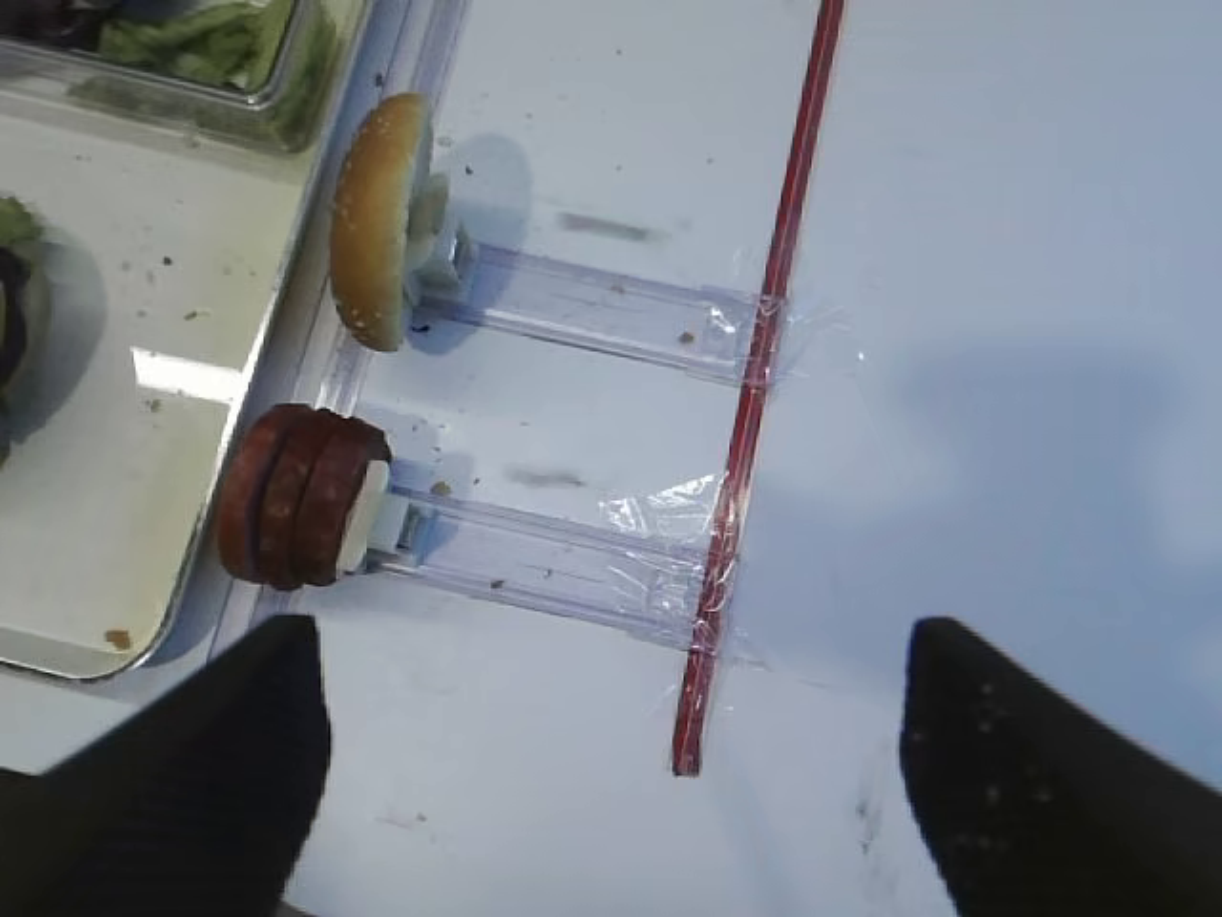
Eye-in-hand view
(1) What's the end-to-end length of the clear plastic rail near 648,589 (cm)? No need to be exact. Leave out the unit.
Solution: 13
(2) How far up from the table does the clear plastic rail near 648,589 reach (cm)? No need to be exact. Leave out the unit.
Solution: 5
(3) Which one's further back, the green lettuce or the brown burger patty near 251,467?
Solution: green lettuce
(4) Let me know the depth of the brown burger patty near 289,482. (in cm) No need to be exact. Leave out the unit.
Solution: 31
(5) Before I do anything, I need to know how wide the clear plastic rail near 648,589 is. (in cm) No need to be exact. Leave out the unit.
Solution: 4
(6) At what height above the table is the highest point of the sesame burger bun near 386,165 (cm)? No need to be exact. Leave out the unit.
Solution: 10
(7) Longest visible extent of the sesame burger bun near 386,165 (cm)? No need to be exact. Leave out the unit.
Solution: 8
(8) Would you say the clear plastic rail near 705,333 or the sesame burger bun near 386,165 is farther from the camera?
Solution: clear plastic rail
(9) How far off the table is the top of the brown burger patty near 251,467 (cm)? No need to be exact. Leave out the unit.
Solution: 6
